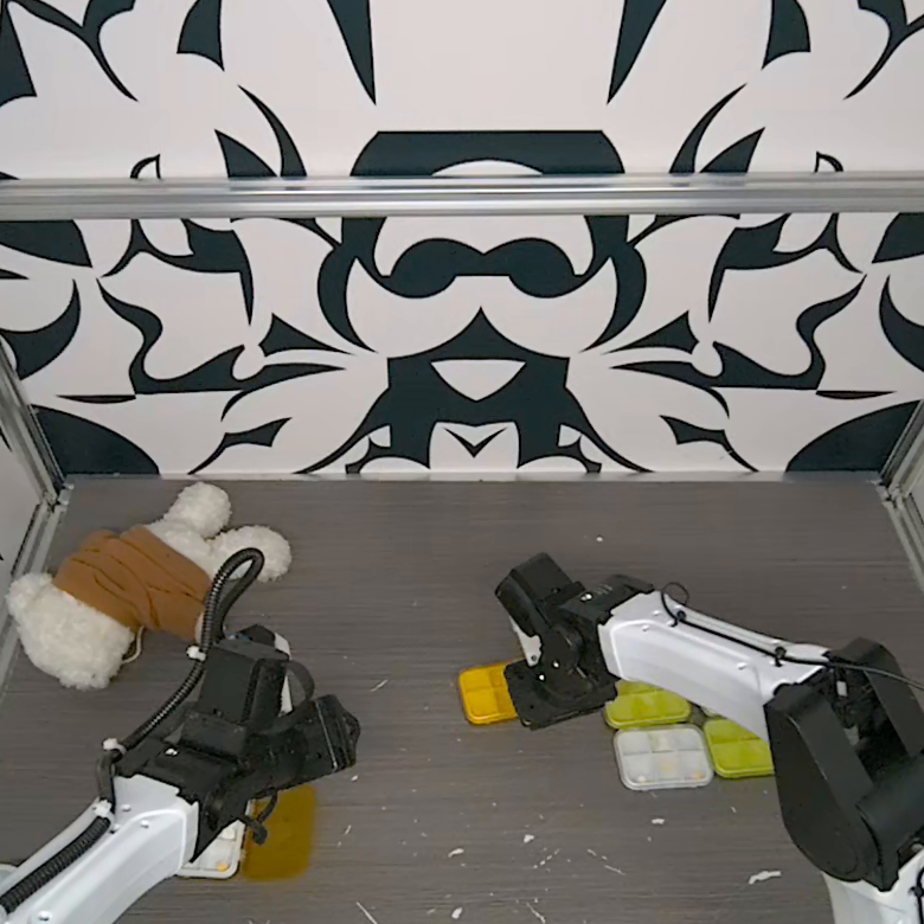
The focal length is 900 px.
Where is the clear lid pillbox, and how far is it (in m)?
(648, 759), 0.961 m
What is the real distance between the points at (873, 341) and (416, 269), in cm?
57.8
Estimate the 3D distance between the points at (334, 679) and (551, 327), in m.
0.501
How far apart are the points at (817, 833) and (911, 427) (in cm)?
87.1
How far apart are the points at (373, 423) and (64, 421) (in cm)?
41.1
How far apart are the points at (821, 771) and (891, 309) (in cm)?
76.5
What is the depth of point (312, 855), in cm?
89.6
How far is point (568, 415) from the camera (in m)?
1.191
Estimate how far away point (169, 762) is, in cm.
63.2
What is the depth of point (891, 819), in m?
0.545
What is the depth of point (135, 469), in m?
1.262
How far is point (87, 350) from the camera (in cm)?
111.9
